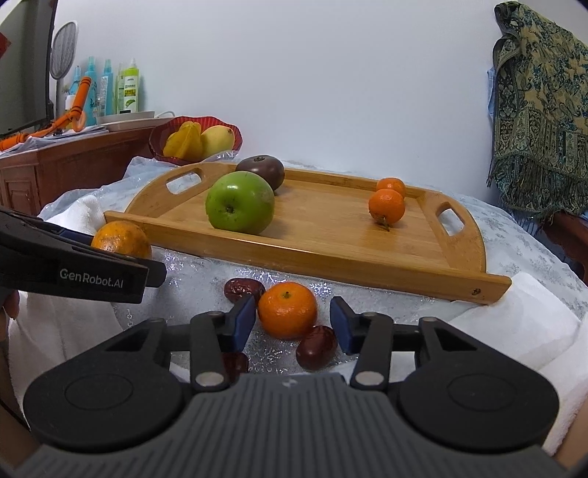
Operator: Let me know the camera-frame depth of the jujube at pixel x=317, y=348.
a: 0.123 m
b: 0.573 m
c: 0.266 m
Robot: a: 0.123 m
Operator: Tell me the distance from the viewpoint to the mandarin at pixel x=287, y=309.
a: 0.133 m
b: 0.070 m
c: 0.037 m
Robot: a: 0.133 m
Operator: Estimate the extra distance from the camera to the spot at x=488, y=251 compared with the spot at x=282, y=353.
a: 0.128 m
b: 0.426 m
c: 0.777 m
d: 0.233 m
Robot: a: 0.128 m
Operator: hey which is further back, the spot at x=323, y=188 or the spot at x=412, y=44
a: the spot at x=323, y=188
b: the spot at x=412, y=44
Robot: b: the spot at x=412, y=44
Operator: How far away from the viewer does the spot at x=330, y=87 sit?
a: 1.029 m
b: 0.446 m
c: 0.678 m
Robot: c: 0.678 m
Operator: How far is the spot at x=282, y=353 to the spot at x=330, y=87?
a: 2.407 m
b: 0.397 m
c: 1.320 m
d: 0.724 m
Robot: d: 0.724 m
